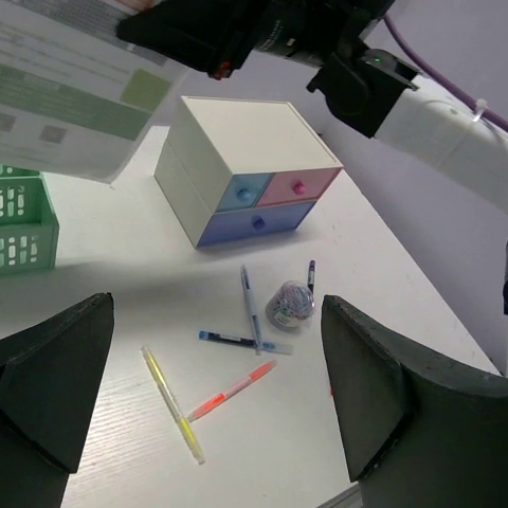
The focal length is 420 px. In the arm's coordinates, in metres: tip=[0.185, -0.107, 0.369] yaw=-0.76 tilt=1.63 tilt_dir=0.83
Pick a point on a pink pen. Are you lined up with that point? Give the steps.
Pink pen: pixel (260, 370)
Spot straight below the gripper: below the picture
Offset right in the picture ≈ 0.199 m
Offset up in the picture ≈ 0.186 m
Picture right, in the arm's axes = (cos(yaw), sin(yaw)) = (cos(-0.76), sin(-0.76)) = (0.725, -0.689)
Picture up, in the arm's axes = (-sin(yaw), cos(yaw)) = (0.689, 0.725)
Move = offset right * picture right + offset up * picture up = 0.199 * (0.725, -0.689) + 0.186 * (0.689, 0.725) = (0.272, -0.002) m
Target = tip + move = (0.185, -0.107) + (0.272, -0.002) = (0.457, -0.109) m
Length of the move = sqrt(0.272^2 + (-0.002)^2) = 0.272 m
Lined up (within 0.02 m)? 0.272 >= 0.02, so no
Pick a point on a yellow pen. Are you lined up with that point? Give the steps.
Yellow pen: pixel (151, 364)
Spot straight below the gripper: below the picture
Offset right in the picture ≈ 0.049 m
Offset up in the picture ≈ 0.164 m
Picture right, in the arm's axes = (cos(yaw), sin(yaw)) = (cos(-0.76), sin(-0.76)) = (0.725, -0.689)
Picture up, in the arm's axes = (-sin(yaw), cos(yaw)) = (0.689, 0.725)
Move = offset right * picture right + offset up * picture up = 0.049 * (0.725, -0.689) + 0.164 * (0.689, 0.725) = (0.149, 0.085) m
Target = tip + move = (0.185, -0.107) + (0.149, 0.085) = (0.334, -0.022) m
Length of the move = sqrt(0.149^2 + 0.085^2) = 0.172 m
Lined up (within 0.02 m)? 0.172 >= 0.02, so no
